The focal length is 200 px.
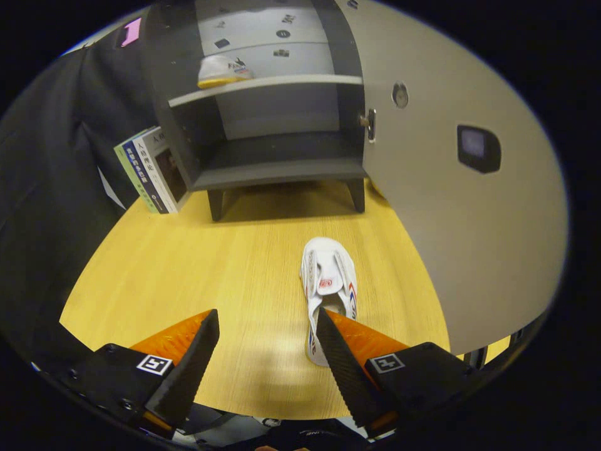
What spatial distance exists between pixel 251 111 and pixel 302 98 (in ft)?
0.517

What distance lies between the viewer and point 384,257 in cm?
34.3

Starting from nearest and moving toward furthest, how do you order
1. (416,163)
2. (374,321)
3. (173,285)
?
(416,163)
(374,321)
(173,285)

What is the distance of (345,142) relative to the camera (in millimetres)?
470

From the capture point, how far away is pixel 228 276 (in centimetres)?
33.3

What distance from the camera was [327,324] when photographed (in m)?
0.122

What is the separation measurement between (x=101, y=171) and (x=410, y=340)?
3.848ft

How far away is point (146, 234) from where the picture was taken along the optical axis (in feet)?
1.406

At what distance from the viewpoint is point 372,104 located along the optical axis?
0.242 m

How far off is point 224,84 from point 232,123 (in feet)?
1.111

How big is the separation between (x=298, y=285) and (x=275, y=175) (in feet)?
0.710

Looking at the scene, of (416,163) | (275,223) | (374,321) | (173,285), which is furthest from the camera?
(275,223)

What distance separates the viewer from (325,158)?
394mm

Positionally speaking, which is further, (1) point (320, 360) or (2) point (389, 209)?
(2) point (389, 209)

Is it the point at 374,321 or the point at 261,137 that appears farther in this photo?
the point at 261,137

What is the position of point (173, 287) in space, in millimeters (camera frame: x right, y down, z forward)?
(-233, 132, 314)

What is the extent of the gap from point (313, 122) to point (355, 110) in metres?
0.238

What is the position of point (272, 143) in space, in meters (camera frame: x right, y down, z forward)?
(-0.066, -0.249, 0.496)

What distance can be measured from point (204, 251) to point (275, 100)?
19.88 inches

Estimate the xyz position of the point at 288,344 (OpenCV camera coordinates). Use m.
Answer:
(-0.010, 0.187, 0.239)

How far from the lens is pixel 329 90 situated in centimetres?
46.3

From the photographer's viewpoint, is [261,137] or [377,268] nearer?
[377,268]

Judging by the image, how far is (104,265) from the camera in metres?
0.349
